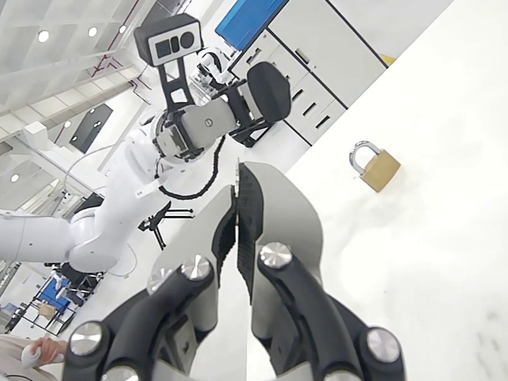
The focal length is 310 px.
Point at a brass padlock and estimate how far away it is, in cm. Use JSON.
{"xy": [382, 167], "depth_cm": 37.2}
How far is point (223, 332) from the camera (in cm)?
215.4
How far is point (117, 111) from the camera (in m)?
6.00
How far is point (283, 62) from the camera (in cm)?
222.7
